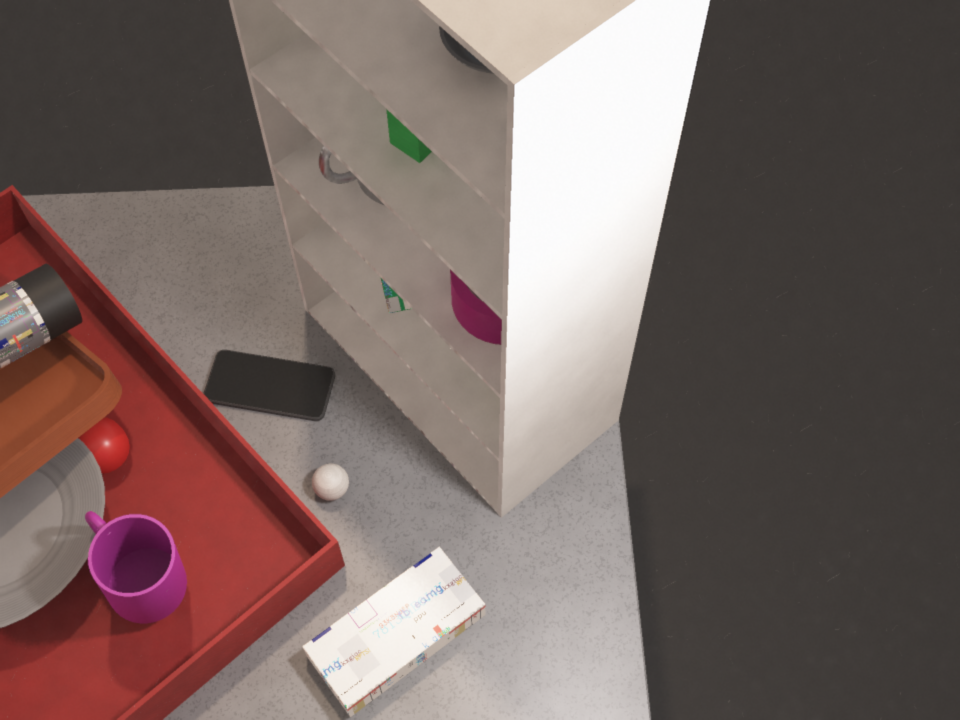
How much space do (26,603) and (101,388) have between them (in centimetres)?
22.7

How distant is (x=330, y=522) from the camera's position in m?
1.372

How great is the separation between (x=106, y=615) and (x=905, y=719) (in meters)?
1.373

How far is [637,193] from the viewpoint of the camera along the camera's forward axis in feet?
3.278

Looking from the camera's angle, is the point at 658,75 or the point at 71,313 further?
the point at 71,313

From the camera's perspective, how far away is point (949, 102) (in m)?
2.697

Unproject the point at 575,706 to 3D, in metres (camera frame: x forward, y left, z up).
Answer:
(1.279, -0.096, -0.349)

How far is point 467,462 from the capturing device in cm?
139.8

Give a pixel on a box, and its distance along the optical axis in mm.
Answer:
(394,631), 1276 mm

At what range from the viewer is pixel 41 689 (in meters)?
1.286

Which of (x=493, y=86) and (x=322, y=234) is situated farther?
(x=322, y=234)

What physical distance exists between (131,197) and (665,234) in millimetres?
1258

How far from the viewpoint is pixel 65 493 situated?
1.330 meters

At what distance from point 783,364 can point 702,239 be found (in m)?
0.311

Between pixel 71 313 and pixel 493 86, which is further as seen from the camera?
pixel 71 313

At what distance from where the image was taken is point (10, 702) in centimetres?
128.0

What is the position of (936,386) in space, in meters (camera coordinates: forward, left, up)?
(2.379, -0.856, -0.050)

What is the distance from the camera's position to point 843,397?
2369 millimetres

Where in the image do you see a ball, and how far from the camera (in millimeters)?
[330,482], 1353 millimeters
